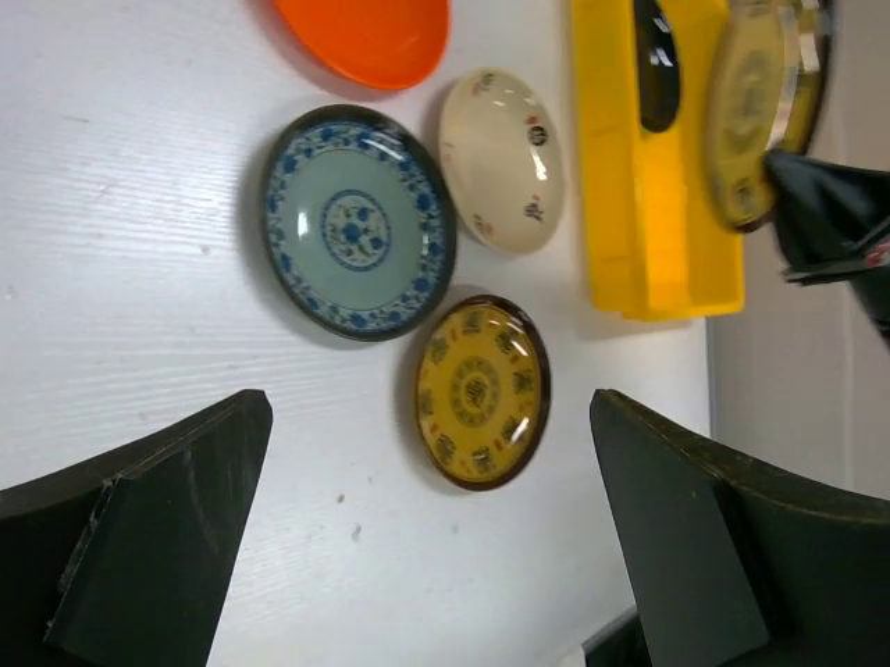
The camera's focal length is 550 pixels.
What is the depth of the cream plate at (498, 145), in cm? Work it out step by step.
Real size ≈ 14.8 cm
Edges: (487, 68), (516, 254)
Size in pixels = √((516 − 487)² + (254 − 68)²) = 188 px
Depth = focal length × real size ÷ size in pixels = 550 × 14.8 ÷ 188 = 43.3 cm
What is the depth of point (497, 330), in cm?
44.2
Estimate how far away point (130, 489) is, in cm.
8.6
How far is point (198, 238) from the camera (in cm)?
29.3
